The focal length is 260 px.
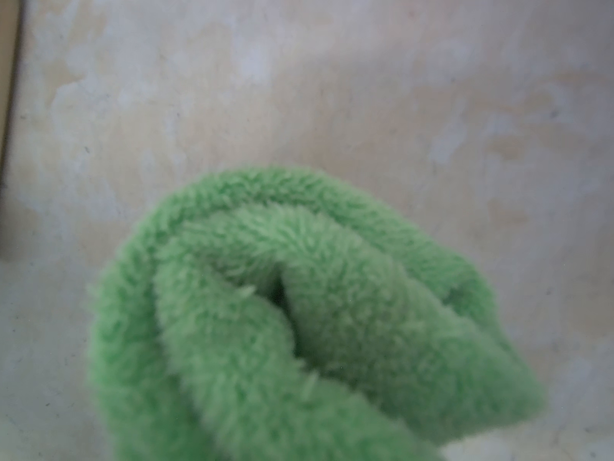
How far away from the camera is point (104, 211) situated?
11.3cm

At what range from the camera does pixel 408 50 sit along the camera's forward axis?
0.080 meters

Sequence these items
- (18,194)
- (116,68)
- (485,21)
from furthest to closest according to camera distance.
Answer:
(18,194) > (116,68) > (485,21)

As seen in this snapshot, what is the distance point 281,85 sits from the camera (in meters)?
0.090

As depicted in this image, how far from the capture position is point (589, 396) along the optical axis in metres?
0.079

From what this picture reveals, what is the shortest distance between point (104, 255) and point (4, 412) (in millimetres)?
140

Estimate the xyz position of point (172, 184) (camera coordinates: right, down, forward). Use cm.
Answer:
(-5.4, -1.7, 10.4)

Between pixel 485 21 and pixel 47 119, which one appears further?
pixel 47 119

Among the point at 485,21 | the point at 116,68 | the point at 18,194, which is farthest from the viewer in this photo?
the point at 18,194

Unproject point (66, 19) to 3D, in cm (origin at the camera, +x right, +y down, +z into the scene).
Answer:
(-9.7, -8.0, 10.6)

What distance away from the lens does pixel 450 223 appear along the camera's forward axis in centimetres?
8.3

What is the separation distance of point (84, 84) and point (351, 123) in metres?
0.112

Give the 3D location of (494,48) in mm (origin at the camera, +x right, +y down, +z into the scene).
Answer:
(51, -46, 76)

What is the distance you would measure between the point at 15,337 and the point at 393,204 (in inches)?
8.32

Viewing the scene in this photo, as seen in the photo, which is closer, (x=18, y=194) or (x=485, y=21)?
(x=485, y=21)

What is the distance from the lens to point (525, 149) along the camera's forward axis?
76 millimetres

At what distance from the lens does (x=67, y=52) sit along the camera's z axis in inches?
4.24

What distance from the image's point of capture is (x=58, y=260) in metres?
0.123

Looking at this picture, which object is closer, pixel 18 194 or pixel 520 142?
pixel 520 142

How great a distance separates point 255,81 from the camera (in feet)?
0.300

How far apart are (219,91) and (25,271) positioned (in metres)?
0.138

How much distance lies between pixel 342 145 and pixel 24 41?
0.145 meters

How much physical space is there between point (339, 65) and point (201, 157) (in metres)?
0.057
